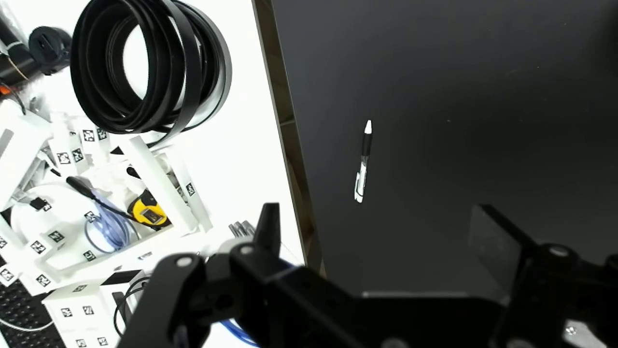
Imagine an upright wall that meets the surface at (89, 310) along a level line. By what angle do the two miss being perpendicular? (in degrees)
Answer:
1 deg
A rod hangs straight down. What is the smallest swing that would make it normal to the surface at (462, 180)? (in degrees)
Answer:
0 deg
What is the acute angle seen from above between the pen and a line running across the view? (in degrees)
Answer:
86 deg
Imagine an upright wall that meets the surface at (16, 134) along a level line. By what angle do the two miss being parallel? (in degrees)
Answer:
87 deg
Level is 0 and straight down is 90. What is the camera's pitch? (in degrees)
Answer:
70 deg
